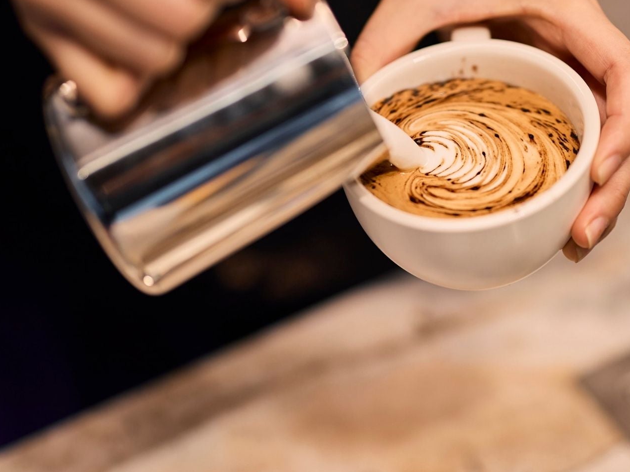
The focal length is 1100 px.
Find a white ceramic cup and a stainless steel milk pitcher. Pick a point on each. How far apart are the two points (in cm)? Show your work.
White ceramic cup: pixel (505, 228), depth ~ 41.0 cm
Stainless steel milk pitcher: pixel (219, 144), depth ~ 35.6 cm
Gap across the image ~ 10.2 cm
Depth gap = 41.0 - 35.6 = 5.4 cm
Distance = sqrt(gap across the image**2 + depth gap**2) = sqrt(10.2**2 + 5.4**2) = 11.5 cm
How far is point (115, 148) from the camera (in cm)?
34.8
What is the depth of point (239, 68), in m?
0.355
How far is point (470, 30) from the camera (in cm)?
49.8
